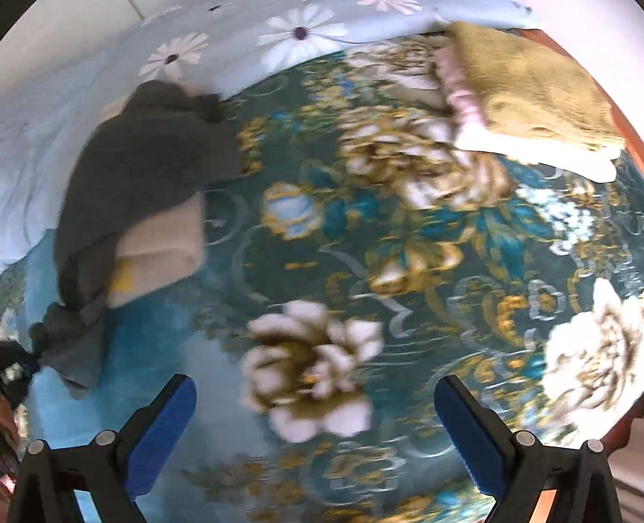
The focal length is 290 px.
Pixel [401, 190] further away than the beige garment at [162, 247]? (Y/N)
Y
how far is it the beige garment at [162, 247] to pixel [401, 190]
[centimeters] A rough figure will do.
31 cm
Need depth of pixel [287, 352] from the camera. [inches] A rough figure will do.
13 in
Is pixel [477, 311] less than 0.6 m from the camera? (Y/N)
Y
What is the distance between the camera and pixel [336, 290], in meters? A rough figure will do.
0.33 m
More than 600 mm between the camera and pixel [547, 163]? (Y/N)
N
